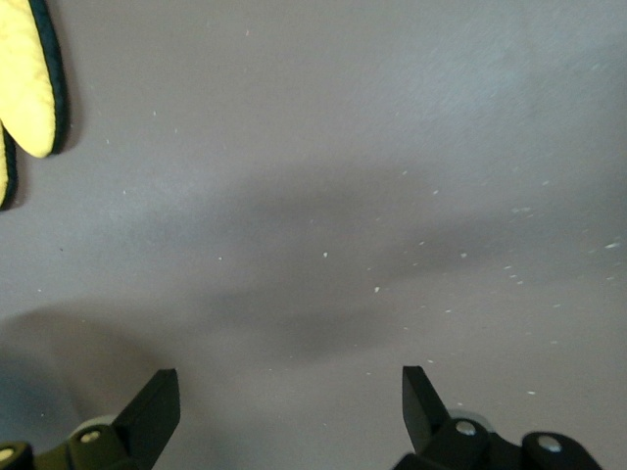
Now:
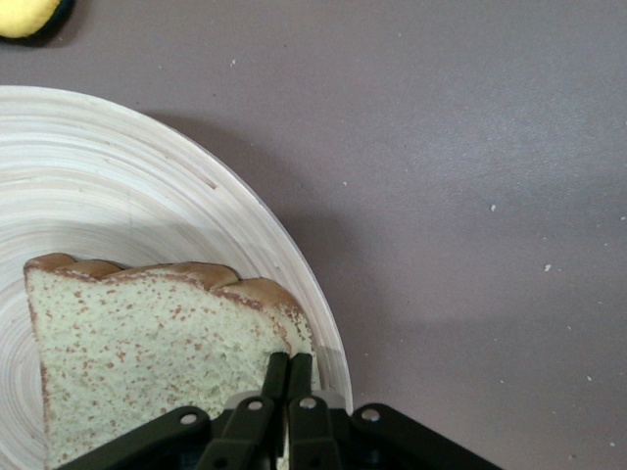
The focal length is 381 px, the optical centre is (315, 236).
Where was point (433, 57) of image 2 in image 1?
[250, 155]
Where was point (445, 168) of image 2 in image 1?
[282, 232]
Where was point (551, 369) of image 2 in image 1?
[399, 358]
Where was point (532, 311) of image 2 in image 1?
[374, 320]
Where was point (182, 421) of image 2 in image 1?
on the gripper
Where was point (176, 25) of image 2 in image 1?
[80, 174]
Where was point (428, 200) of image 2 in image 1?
[277, 256]
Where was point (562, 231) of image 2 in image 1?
[379, 259]
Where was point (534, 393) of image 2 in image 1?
[392, 376]
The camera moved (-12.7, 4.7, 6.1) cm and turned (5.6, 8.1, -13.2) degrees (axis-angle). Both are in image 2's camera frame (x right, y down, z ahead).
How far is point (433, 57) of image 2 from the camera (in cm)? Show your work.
Same point in image 1: (250, 155)
Lens distortion: small
Corrected for the turn = (250, 155) rotated by (-5.6, -8.1, 13.2) degrees = (212, 172)
Parallax in x = 212 - 433 = -221 px
Pixels from centre = 212 - 315 = -103 px
Depth = (focal length * move right - pixels from centre * move ahead) / parallax = (381 * (-12.7) - (-103) * 6.1) / (-221) = (-4838.7 - (-628.3)) / (-221) = -4210.4 / (-221) = 19.1 cm
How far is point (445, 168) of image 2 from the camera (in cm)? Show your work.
Same point in image 1: (282, 232)
Lens distortion: small
Corrected for the turn = (282, 232) rotated by (-5.6, -8.1, 13.2) degrees = (224, 255)
Parallax in x = 224 - 445 = -221 px
Pixels from centre = 224 - 315 = -91 px
Depth = (focal length * move right - pixels from centre * move ahead) / parallax = (381 * (-12.7) - (-91) * 6.1) / (-221) = (-4838.7 - (-555.1)) / (-221) = -4283.6 / (-221) = 19.4 cm
